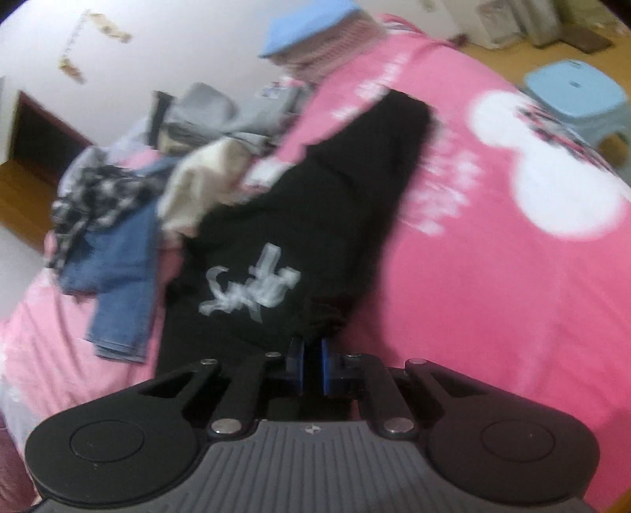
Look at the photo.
How far does point (159, 330) lie from the point of view of this shot?
Answer: 48.8 cm
How far is point (159, 330) to point (379, 152)?
Answer: 47.1 cm
How far into the scene is point (556, 291), counting from the camera?
Answer: 12.8 cm
Could you check which is nearer to the camera, point (379, 152) or point (84, 228)?
Answer: point (379, 152)
the depth at point (203, 79)?
Answer: 135.9 cm
Say whether point (443, 261) is located less than 40 cm from the camera that shot this. True or false?
Answer: true
Please verify whether the lens is less than 3.2 cm from point (464, 441). True or false?
Answer: false
Taking depth into account, what's the distance between point (84, 228) and point (556, 291)?
Answer: 76.3 cm
